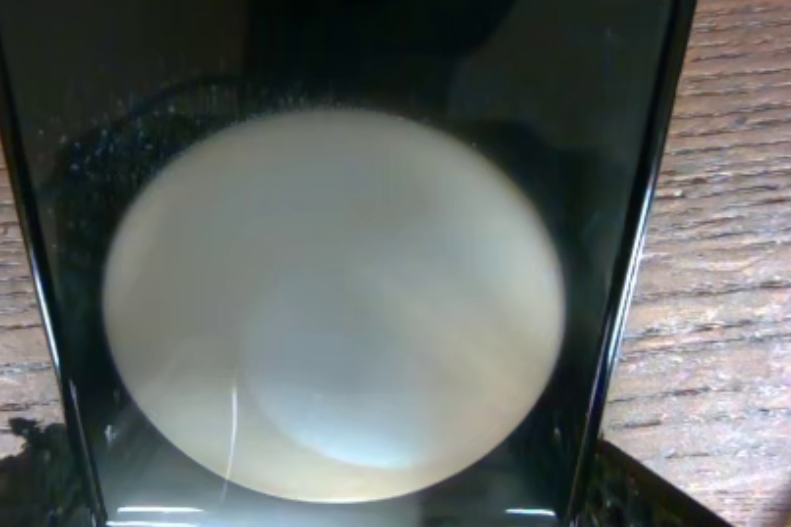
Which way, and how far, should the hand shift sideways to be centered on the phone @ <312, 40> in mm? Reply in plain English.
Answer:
The side-to-side move that centers the gripper on the phone @ <312, 40> is 2 millimeters to the left.
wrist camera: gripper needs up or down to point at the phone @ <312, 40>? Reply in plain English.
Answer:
For the fingers to point right at the phone @ <312, 40>, the wrist-cam view says move up.
